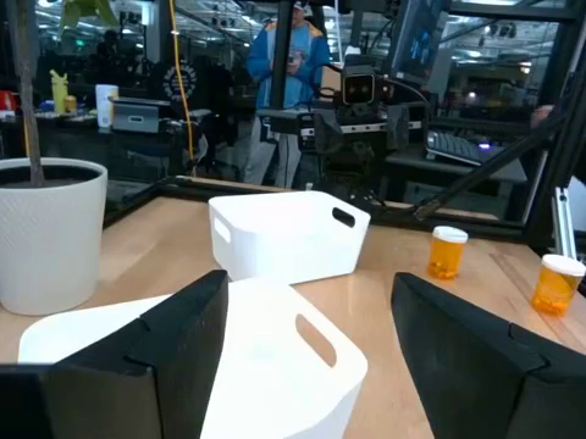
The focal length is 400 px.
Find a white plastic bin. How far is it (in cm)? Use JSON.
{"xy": [282, 242], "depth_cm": 45.8}
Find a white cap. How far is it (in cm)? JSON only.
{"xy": [562, 264], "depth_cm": 47.8}
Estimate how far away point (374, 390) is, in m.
0.344
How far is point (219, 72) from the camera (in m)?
3.024
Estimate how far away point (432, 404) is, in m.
0.085
